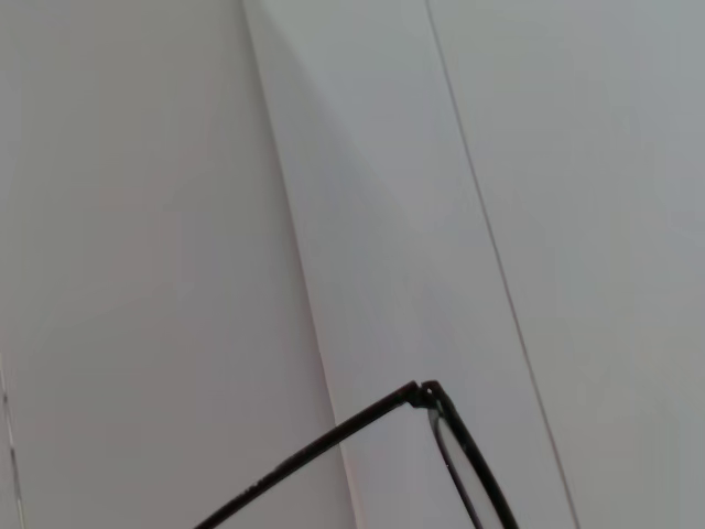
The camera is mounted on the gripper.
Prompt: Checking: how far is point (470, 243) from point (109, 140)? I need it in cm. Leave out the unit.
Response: 39.7

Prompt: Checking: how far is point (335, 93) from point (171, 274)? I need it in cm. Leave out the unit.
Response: 25.0

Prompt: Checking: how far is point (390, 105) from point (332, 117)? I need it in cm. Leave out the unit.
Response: 8.5

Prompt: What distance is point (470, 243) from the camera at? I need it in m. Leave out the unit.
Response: 0.548

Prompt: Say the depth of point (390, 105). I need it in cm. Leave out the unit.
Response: 61.1

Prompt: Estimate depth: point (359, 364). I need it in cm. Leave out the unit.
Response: 67.2

